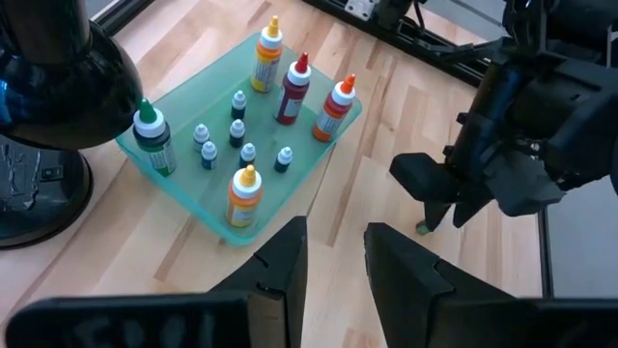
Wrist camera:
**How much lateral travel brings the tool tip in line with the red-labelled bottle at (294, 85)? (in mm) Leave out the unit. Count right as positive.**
-32

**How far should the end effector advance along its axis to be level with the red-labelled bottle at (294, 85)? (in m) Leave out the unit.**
0.313

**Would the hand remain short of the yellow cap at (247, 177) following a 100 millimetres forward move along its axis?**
Yes

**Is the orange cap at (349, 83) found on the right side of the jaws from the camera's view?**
Yes

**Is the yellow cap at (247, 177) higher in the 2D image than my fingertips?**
Yes

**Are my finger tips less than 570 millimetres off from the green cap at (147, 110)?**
Yes

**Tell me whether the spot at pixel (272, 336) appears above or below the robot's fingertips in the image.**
Below

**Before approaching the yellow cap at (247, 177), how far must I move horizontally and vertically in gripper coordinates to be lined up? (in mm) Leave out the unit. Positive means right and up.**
[-70, -45]

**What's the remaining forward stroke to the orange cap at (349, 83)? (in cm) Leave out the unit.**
29.8

